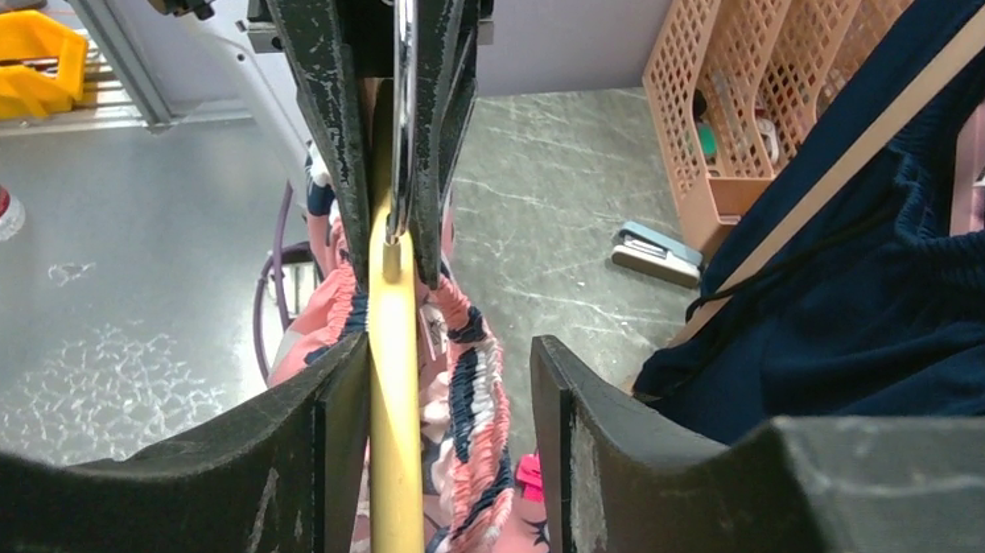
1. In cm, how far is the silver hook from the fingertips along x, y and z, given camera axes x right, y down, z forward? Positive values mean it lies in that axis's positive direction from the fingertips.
(-1.0, -8.1, -1.9)
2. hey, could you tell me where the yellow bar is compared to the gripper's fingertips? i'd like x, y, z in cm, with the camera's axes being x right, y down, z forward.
(-1.3, 1.6, -2.1)
